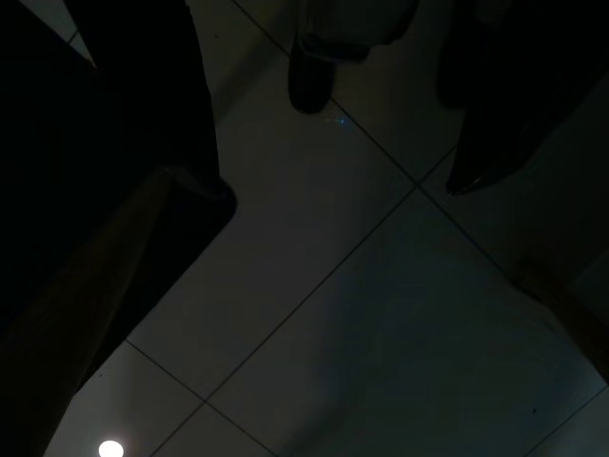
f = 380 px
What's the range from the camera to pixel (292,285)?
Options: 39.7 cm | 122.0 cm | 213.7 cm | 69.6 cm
69.6 cm
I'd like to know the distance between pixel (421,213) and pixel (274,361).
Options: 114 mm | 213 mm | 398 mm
398 mm
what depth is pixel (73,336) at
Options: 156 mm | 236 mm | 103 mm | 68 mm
236 mm
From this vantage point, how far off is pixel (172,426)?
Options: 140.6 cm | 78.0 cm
78.0 cm
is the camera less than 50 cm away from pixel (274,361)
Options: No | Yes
No
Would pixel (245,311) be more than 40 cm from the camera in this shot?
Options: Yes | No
Yes
